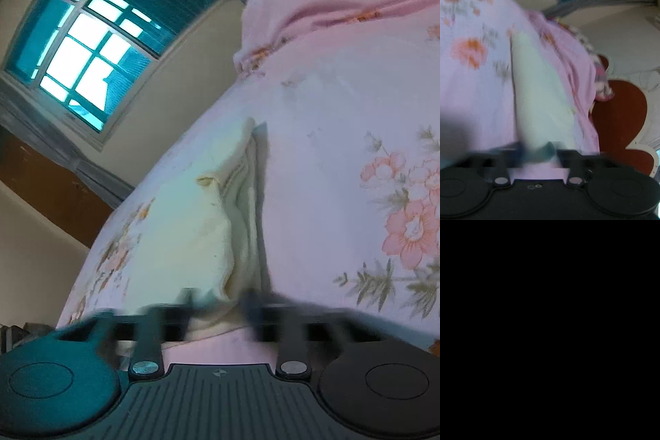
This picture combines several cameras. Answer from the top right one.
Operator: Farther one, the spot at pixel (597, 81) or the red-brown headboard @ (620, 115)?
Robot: The red-brown headboard @ (620, 115).
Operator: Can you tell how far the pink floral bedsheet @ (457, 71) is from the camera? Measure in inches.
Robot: Roughly 3.7 inches.
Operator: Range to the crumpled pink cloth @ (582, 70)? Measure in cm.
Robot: Roughly 65.8 centimeters.
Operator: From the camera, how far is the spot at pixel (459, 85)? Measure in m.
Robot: Roughly 0.092 meters.
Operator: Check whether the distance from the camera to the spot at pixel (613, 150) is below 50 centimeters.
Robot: No.
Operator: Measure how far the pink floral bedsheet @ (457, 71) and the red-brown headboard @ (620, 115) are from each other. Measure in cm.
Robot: Roughly 110.1 centimeters.
